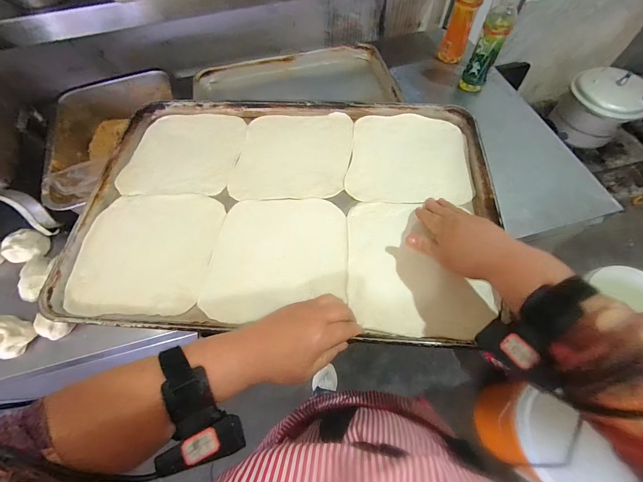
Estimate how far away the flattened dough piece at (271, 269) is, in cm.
39.8
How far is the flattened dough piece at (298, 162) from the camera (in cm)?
48.2
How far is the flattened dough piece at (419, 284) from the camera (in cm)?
38.7
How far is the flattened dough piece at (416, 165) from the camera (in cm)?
46.7
